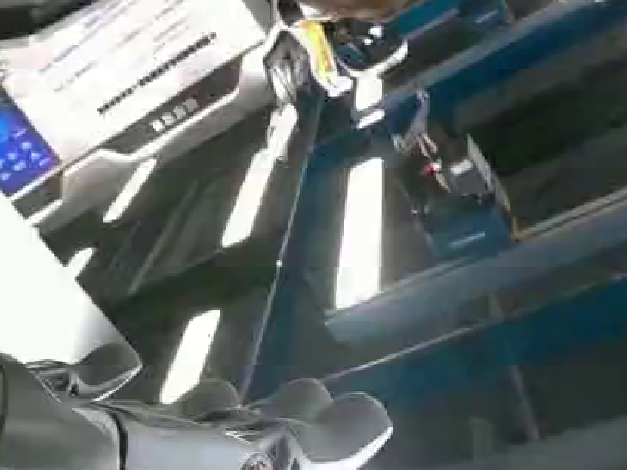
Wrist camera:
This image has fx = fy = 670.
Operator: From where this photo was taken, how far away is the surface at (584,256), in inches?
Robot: 101.7 inches.
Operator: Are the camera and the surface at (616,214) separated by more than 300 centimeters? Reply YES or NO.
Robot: NO.
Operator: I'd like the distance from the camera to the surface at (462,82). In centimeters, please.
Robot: 375.3 centimeters.
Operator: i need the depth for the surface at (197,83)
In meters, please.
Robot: 6.229 meters.
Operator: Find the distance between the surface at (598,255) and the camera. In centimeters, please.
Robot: 260.1 centimeters.
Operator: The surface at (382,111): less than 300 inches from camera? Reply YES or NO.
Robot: YES.
